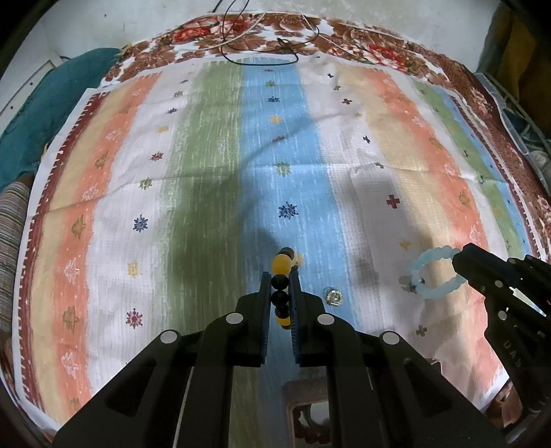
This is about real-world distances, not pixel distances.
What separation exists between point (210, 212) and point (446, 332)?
33.9cm

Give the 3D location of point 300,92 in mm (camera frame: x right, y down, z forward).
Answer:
(40, -258, 346)

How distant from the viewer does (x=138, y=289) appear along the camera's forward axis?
19.2cm

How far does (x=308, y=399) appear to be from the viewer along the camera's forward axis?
0.388 feet

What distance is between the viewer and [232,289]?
204mm

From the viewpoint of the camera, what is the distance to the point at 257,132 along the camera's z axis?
29.5cm

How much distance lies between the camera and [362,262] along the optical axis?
224 millimetres

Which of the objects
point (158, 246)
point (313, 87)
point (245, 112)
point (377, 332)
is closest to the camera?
point (377, 332)

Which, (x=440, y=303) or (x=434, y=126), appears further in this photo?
(x=434, y=126)

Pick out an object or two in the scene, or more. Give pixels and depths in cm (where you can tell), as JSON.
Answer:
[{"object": "small silver ring", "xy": [333, 296]}, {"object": "striped cloth", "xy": [213, 172], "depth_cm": 26.2}, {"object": "blue bracelet", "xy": [427, 272]}, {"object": "dark box", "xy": [307, 413]}]

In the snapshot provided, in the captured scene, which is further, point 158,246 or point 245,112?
point 245,112

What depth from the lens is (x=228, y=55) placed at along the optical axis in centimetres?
42.1

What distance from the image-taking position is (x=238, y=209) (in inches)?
9.58

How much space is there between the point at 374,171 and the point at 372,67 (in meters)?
0.453

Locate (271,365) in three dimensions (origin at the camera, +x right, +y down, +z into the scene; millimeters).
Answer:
(-7, 134, 175)

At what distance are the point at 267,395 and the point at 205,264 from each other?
15.2 cm

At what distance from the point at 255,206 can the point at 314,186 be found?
0.078 m

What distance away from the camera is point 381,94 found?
382 millimetres
